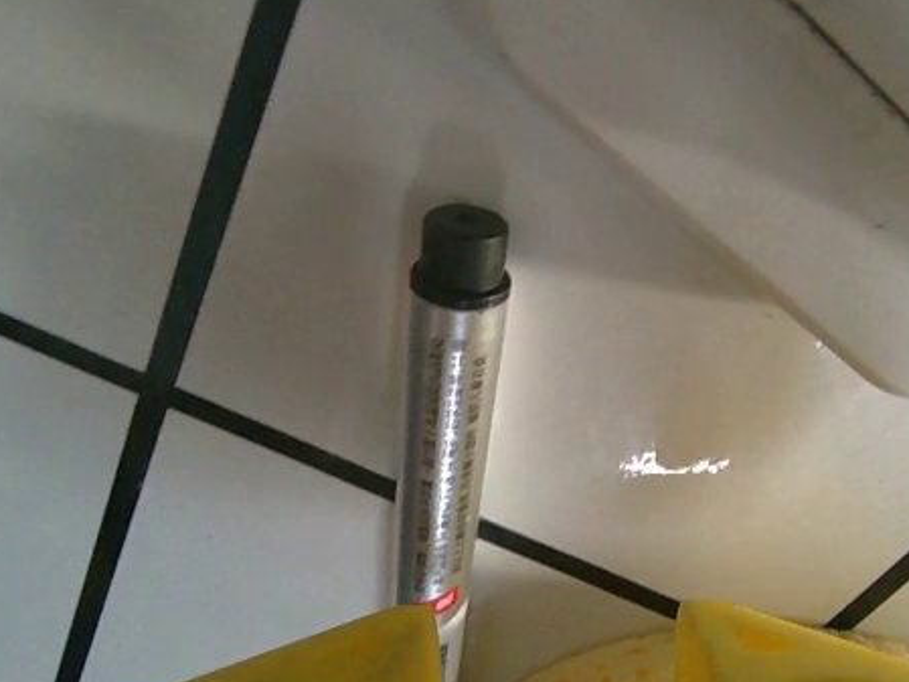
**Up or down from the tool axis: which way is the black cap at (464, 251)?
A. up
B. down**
A. up

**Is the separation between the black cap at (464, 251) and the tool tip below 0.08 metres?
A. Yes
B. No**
A. Yes

